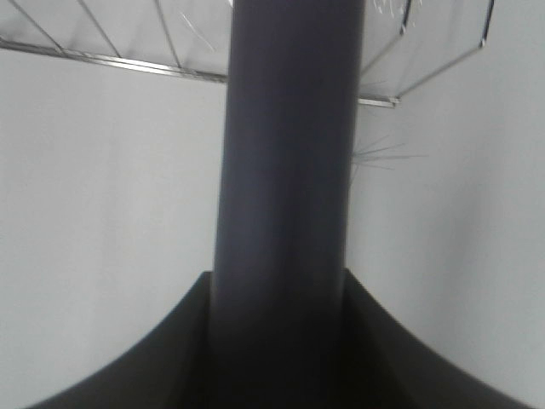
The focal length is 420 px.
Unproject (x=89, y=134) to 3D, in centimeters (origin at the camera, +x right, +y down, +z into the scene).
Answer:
(-12.0, -3.6, 28.1)

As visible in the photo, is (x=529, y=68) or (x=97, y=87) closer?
(x=97, y=87)

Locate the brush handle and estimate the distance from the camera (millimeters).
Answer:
(285,188), 91 millimeters

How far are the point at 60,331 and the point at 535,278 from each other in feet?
1.090

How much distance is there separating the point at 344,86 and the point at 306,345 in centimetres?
5.7

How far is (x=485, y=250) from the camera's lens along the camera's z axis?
0.310m

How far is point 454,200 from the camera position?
30.7cm

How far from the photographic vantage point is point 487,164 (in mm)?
309

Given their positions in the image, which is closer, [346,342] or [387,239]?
[346,342]

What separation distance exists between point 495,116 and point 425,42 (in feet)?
0.240

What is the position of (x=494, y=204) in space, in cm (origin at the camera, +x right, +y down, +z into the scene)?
(16.0, 1.0, 31.0)

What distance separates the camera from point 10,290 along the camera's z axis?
27.6cm

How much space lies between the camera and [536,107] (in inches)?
12.26

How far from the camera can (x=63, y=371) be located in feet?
0.920

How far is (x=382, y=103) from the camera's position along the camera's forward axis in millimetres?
303

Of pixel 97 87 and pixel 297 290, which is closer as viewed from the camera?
pixel 297 290

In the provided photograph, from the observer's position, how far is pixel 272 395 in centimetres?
8.8

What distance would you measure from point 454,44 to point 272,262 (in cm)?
27.8
